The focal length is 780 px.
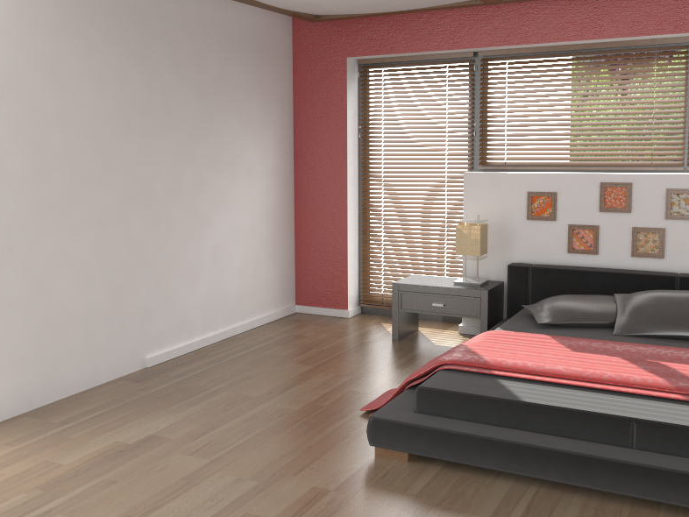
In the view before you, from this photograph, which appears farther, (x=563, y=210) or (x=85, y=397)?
(x=563, y=210)

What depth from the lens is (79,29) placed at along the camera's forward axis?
426cm

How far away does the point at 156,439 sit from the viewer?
3743 millimetres

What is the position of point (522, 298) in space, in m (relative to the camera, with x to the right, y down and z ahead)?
(1.23, 0.27, 5.45)

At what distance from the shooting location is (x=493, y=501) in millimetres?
3119

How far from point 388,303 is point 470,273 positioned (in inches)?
35.2

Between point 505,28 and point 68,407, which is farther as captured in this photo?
point 505,28

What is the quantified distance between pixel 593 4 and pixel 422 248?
2168mm

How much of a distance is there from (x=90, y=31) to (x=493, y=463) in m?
3.16

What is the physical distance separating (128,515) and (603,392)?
2070 millimetres

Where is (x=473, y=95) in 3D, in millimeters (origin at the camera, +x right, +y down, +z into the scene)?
(982, -1244, 5917)

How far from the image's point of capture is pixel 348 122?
20.4 feet

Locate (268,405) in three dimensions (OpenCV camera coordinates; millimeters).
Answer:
(-414, 798, 4246)

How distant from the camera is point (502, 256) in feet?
18.6

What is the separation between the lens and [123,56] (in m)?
4.58

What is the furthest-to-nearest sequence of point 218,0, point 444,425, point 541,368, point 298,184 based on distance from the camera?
point 298,184 > point 218,0 > point 541,368 > point 444,425

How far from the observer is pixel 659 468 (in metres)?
3.00

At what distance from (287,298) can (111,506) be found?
356cm

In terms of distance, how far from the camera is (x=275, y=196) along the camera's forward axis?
624 centimetres

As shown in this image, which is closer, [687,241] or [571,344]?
[571,344]

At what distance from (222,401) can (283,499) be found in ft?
4.15

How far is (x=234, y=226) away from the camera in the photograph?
18.9ft

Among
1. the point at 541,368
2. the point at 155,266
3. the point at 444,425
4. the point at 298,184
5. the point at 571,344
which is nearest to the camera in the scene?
the point at 444,425
